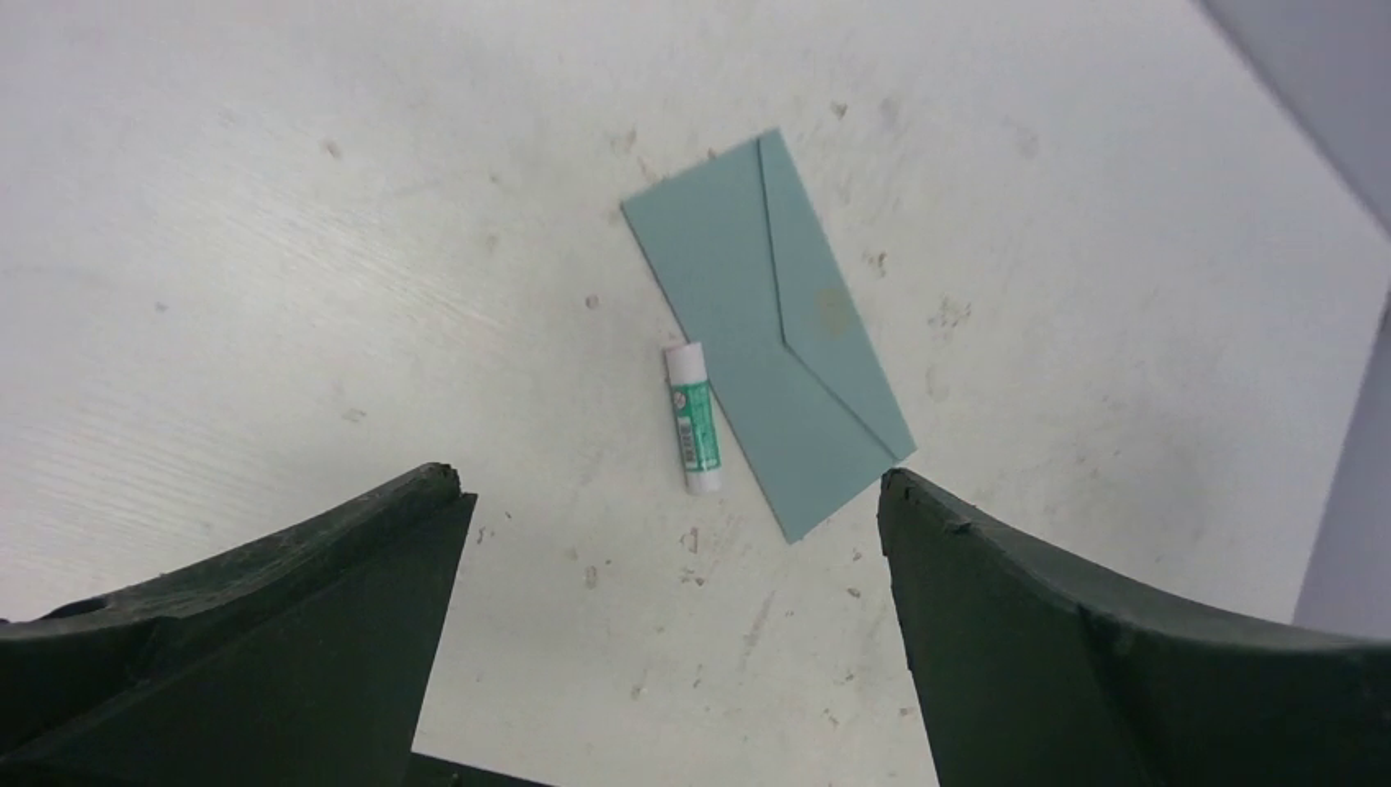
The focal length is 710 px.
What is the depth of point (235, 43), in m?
0.300
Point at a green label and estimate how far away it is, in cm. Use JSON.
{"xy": [688, 394], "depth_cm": 38.4}
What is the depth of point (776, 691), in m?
0.429
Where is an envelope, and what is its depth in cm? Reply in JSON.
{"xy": [727, 228], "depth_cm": 40.1}
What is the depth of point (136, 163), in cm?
28.9
